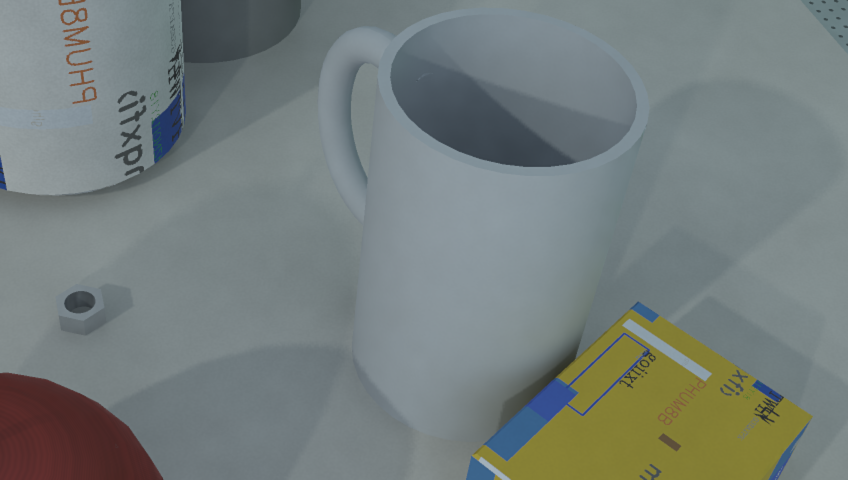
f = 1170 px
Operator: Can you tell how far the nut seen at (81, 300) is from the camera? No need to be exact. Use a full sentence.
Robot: By my estimate, the nut seen at (81, 300) is 343 mm from the camera.
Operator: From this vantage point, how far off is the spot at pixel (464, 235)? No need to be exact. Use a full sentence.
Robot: From the viewpoint of this photo, the spot at pixel (464, 235) is 271 mm away.
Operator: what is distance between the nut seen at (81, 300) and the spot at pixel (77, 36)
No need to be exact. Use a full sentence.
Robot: From the nut seen at (81, 300) to the spot at pixel (77, 36) it is 76 mm.
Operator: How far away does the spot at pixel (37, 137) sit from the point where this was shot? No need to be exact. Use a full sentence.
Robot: The camera sees the spot at pixel (37, 137) at a depth of 352 mm.
